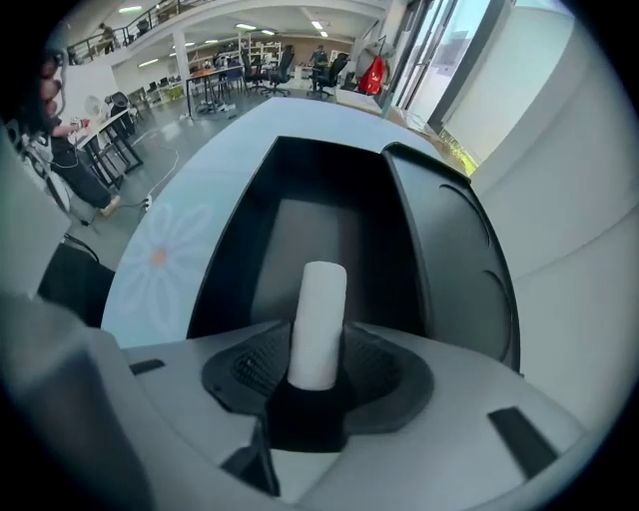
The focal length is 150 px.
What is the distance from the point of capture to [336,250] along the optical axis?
0.155 m

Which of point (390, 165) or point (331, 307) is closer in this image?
point (331, 307)

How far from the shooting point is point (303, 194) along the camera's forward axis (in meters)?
0.180

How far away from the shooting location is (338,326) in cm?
9.5

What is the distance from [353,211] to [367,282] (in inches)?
3.53

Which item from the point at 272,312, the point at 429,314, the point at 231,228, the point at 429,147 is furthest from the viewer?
the point at 429,147

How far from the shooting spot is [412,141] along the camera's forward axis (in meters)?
0.369

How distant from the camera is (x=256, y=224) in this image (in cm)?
13.5

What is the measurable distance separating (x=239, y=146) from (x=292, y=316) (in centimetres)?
28.0

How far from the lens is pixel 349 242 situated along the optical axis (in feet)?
0.529

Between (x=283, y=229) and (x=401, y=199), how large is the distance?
11.7 cm

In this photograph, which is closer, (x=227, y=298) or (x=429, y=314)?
(x=429, y=314)

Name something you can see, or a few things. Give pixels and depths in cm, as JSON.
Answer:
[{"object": "cylinder", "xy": [318, 320], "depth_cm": 9.4}]

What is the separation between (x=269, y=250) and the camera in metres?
0.143

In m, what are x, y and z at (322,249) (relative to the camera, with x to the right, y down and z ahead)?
(0.003, -0.002, 0.153)

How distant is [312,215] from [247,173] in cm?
11.5

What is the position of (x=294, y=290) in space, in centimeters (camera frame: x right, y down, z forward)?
(-2.3, 3.6, 13.1)

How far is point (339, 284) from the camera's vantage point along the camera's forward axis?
4.03 inches
